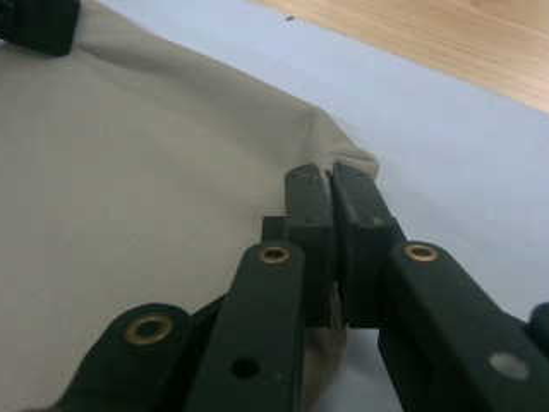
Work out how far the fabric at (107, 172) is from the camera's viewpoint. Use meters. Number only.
0.119
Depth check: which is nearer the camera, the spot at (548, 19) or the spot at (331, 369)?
spot at (331, 369)
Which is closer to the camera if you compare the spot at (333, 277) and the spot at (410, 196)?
spot at (333, 277)
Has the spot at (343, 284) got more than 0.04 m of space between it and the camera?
Yep
